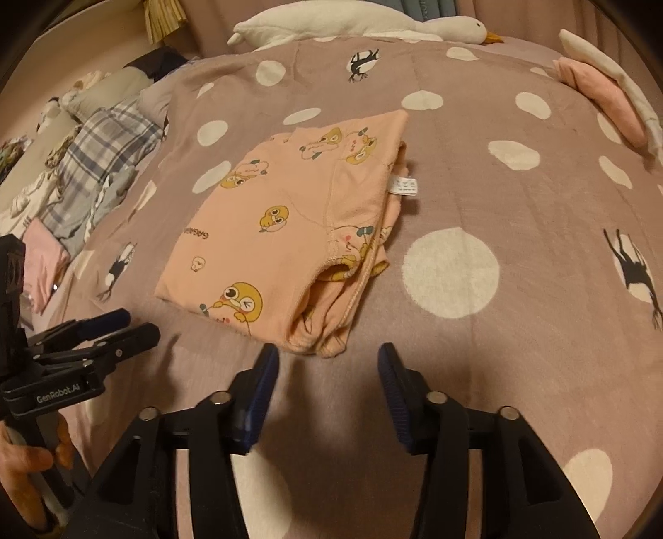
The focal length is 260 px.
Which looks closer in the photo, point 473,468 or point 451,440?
point 451,440

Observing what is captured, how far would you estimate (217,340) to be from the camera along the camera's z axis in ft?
0.530

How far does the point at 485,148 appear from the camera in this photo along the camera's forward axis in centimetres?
21.4

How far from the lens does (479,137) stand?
8.94 inches

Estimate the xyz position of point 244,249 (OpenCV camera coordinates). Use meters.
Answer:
(-0.061, -0.025, 0.171)

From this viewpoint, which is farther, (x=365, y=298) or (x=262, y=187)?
(x=262, y=187)

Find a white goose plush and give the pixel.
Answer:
[365, 20]

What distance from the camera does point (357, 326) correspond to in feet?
0.477

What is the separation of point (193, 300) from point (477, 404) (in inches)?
7.47

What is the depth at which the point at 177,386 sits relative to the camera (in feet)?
0.481

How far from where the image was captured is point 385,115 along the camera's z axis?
0.179 metres

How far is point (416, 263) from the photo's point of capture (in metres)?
0.159

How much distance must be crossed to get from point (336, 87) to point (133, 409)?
1.803ft

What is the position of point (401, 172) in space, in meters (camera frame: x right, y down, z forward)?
(0.054, -0.087, 0.179)

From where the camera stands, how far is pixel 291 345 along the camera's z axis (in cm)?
13.1

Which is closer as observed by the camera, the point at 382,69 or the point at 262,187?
the point at 262,187

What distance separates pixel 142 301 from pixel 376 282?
229 mm

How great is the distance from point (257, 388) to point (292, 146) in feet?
0.779
